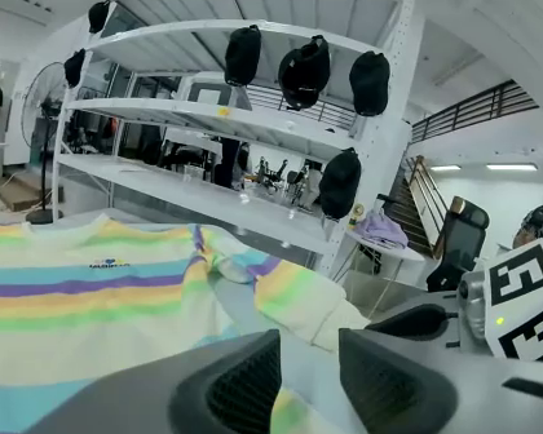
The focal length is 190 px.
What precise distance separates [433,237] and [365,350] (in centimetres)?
446.9

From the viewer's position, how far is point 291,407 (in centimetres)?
10.8

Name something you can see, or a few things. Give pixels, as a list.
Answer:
- white shelf rack [278,32]

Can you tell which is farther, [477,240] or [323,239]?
[477,240]

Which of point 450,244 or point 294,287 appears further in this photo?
point 450,244

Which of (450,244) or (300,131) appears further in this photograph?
(450,244)

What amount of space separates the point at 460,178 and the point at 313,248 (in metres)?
5.600

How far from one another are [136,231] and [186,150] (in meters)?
3.072

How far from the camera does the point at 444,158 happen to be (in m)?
4.116

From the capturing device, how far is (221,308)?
0.204 meters

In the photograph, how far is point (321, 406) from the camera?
0.113 m

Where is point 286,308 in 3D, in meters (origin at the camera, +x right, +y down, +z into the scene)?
(0.016, 0.109, 0.216)

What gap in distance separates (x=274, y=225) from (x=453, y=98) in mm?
5788

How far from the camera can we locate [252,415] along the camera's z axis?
72 mm

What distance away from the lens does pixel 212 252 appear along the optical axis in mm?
297

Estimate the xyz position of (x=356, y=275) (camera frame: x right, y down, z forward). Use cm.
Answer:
(63.5, 44.4, 133.1)

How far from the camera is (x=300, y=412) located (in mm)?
104

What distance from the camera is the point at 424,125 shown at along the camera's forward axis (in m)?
4.376
